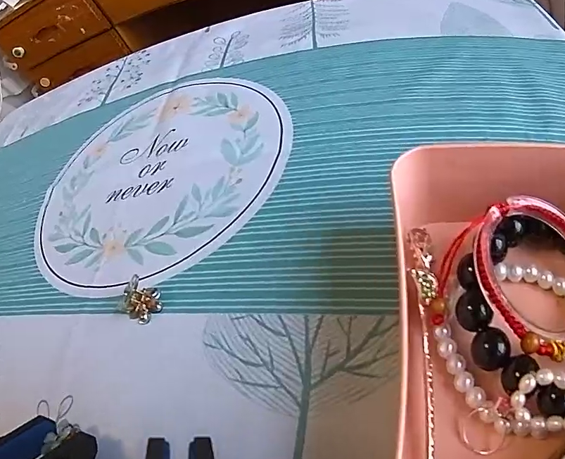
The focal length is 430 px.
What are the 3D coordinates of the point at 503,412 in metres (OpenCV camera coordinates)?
(0.080, 0.055, 0.126)

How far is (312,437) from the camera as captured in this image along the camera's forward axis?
5.90 inches

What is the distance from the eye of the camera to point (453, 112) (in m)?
0.239

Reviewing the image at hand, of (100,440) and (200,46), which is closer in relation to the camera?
(100,440)

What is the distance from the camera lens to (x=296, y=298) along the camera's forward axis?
7.53 inches

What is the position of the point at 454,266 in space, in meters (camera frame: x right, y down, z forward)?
(0.070, 0.011, 0.165)

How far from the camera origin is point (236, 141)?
0.275 meters

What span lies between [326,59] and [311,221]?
0.159 metres

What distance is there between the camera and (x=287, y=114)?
0.914 feet

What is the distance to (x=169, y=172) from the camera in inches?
10.92

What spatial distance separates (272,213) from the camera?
22.7cm

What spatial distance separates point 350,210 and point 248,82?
0.515 ft

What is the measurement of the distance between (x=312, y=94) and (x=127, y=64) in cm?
25.3

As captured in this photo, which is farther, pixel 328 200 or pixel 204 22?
pixel 204 22

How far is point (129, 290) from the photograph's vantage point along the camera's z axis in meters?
0.212

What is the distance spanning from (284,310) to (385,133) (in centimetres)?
12.2

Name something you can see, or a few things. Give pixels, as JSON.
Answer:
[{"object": "earring", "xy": [62, 433]}, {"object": "pink tray", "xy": [526, 153]}]

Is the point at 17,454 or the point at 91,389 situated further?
the point at 91,389
